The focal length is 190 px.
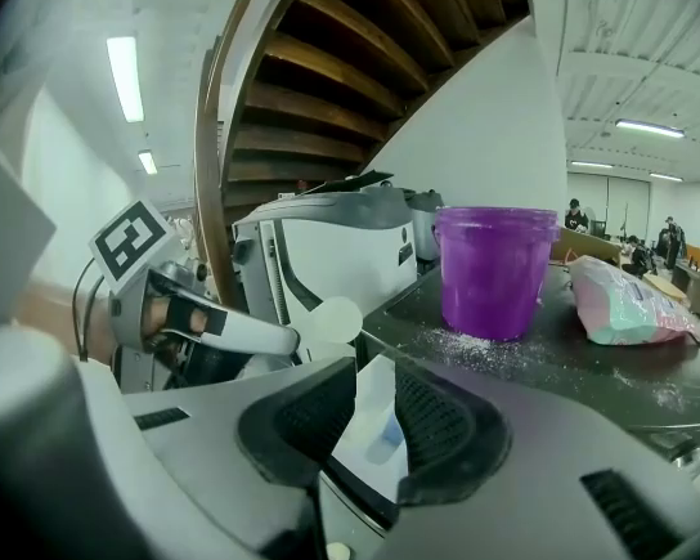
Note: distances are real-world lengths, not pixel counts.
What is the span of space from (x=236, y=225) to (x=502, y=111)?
5.685 feet

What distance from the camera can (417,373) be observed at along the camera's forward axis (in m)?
0.085

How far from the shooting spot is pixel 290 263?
565mm

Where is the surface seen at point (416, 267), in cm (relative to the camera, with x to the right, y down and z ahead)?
(27.5, -5.2, 77.7)

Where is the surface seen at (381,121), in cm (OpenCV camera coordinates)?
(23.8, -135.1, 134.4)

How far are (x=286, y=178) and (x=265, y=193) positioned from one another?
9.20 inches

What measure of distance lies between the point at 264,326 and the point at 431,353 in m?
0.184

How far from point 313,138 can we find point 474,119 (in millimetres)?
1192

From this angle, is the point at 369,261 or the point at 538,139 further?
the point at 538,139

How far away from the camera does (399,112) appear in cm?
118.4

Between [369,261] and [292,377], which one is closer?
[292,377]

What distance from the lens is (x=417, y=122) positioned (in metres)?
1.219

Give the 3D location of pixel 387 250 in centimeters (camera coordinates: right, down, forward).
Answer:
(10.8, -8.5, 54.6)

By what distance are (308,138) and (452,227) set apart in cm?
145.7

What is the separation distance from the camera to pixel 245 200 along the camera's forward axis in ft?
4.630

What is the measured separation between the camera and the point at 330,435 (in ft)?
0.288

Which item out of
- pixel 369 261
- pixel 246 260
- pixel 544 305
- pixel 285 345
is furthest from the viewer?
pixel 246 260

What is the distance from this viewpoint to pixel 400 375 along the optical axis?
0.099m

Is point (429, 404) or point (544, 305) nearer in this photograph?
point (429, 404)

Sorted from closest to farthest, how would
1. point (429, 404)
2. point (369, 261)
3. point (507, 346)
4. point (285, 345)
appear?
point (429, 404), point (285, 345), point (507, 346), point (369, 261)

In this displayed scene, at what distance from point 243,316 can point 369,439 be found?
185 mm

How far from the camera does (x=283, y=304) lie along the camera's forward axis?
0.637 meters

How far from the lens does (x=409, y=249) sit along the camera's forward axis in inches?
26.67
